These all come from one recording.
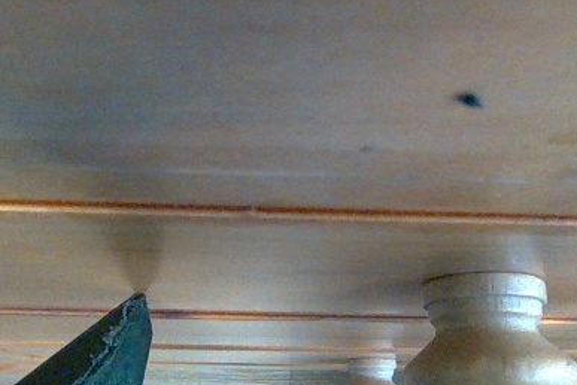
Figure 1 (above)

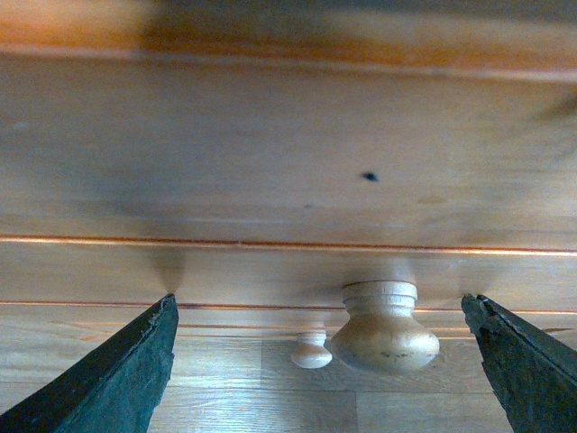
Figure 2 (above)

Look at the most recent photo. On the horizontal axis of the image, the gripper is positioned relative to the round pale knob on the left.
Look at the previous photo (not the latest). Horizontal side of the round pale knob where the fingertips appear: left
